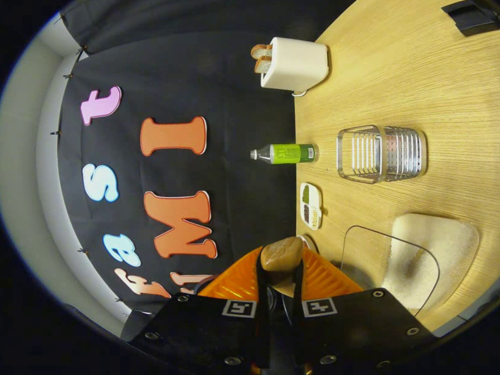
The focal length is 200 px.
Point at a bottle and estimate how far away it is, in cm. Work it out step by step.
Location: (276, 154)
Opposite edges: (250, 154), (316, 154)
Size in the image = 316 - 250 = 66 px
Physical size ≈ 19.5 cm
Distance = focal length · physical size / size in the image = 200 · 19.5 / 66 = 59.1 cm
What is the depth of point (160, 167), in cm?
70.7
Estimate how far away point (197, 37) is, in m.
0.677
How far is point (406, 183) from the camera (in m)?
0.262
